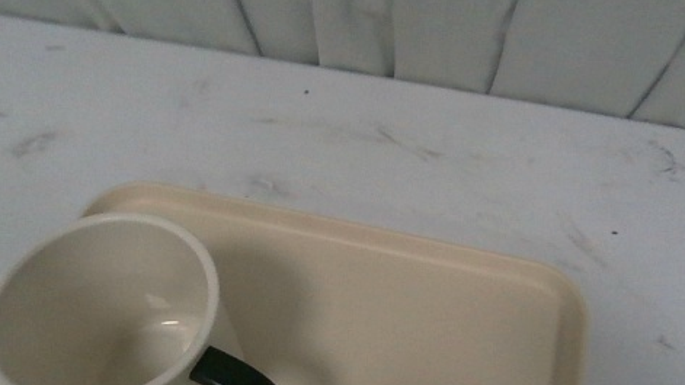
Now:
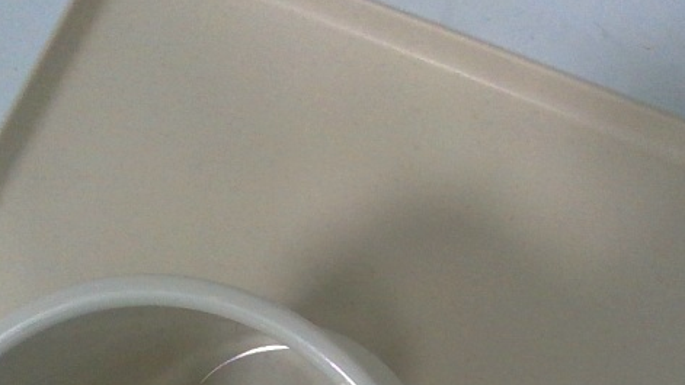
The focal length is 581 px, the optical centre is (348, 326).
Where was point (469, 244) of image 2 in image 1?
[350, 336]
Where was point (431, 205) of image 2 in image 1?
[322, 316]
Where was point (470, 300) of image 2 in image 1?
[356, 369]
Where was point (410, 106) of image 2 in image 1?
[301, 261]
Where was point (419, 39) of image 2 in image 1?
[301, 224]
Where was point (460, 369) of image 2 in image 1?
out of view
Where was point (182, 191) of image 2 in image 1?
[153, 329]
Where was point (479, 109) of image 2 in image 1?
[344, 258]
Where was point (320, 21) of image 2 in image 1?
[238, 221]
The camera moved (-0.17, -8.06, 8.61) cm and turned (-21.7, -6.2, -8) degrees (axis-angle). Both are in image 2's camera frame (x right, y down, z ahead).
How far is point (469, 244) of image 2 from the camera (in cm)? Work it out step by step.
In image 1: (350, 336)
Lens distortion: small
Without the rotation = (350, 336) rotated by (21.7, 6.2, 8) degrees = (431, 111)
Shift in y = 111 - 244 = -133 px
Pixels from centre = 111 - 326 = -215 px
Depth = (focal length × move down - pixels from centre × move ahead) / shift = (581 × (-8.06) - (-215) × 8.61) / (-133) = (-4682.86 - (-1851.15)) / (-133) = -2831.71 / (-133) = 21.3 cm
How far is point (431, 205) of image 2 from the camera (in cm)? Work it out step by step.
In image 1: (322, 316)
Lens distortion: small
Without the rotation = (322, 316) rotated by (21.7, 6.2, 8) degrees = (404, 84)
Shift in y = 84 - 205 = -121 px
Pixels from centre = 84 - 326 = -242 px
Depth = (focal length × move down - pixels from centre × move ahead) / shift = (581 × (-8.06) - (-242) × 8.61) / (-121) = (-4682.86 - (-2083.62)) / (-121) = -2599.24 / (-121) = 21.5 cm
